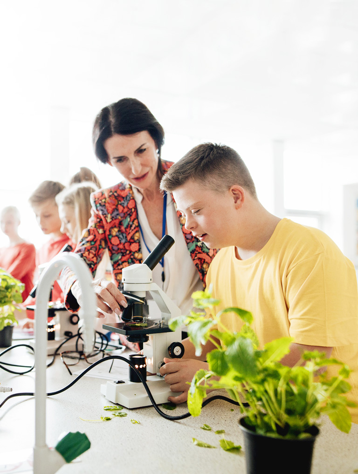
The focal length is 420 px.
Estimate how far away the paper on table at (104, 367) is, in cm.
134.5
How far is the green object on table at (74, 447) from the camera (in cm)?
66.0
